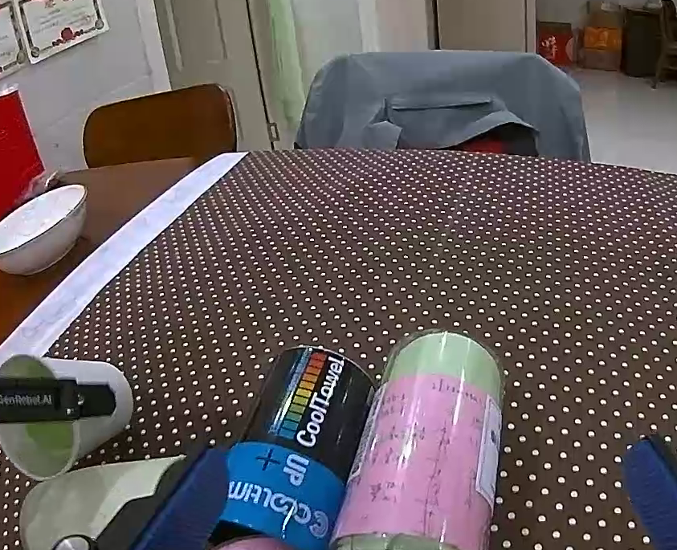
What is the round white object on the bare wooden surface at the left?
A bowl
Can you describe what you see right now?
I see a table with a dotted cloth holding several cylindrical containers, with a white bowl to the left and chairs and a door behind it.
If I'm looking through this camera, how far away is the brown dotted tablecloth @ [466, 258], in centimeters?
40.7 cm
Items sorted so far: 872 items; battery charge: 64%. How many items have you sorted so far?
I have sorted 872 items so far.
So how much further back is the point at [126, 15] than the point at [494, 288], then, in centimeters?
83.7 cm
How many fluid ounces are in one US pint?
16 fluid ounces
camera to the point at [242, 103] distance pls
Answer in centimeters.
245.5 cm
